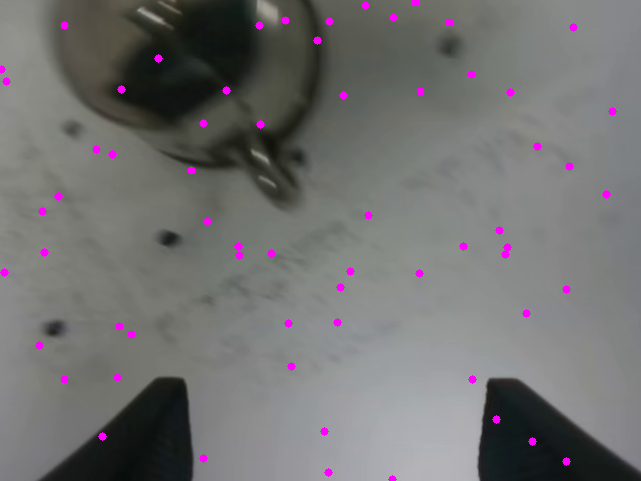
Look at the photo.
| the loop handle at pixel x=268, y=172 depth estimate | 28.8 centimetres |
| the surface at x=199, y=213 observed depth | 29.3 centimetres |
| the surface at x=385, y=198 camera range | 28.3 centimetres |
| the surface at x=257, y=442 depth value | 30.0 centimetres |
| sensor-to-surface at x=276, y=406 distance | 29.7 centimetres |
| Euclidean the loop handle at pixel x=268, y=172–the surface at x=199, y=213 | 3.8 centimetres |
